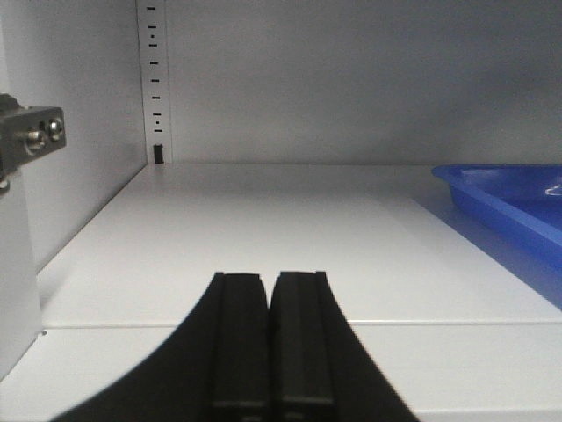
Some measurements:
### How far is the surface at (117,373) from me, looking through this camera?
17.9cm

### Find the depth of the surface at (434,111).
54.9cm

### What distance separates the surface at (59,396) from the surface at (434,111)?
51.2cm

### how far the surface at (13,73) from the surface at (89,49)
12.1cm

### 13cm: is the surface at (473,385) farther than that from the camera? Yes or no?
Yes

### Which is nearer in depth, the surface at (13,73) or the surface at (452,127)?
The surface at (13,73)

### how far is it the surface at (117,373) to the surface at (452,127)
50.5cm

